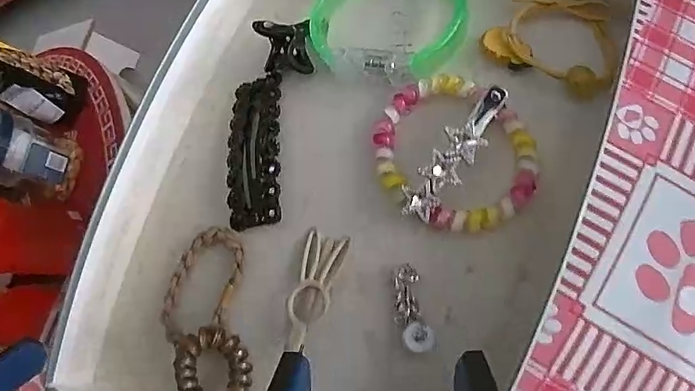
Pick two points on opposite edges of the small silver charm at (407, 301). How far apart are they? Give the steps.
Actual span ~ 3.6 cm
Endpoints: (398, 267), (422, 352)
Span in the image = sqrt((422 - 398)**2 + (352 - 267)**2) = 88 px
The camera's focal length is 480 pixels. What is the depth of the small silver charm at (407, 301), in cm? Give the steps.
Distance = focal length * actual span / span in the image = 480 * 3.6 / 88 = 19.6 cm
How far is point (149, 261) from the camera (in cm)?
23.9
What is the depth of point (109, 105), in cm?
57.1
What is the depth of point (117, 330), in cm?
24.0
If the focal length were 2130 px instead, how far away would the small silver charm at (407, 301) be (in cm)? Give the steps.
Distance = focal length * actual span / span in the image = 2130 * 3.6 / 88 = 87.1 cm
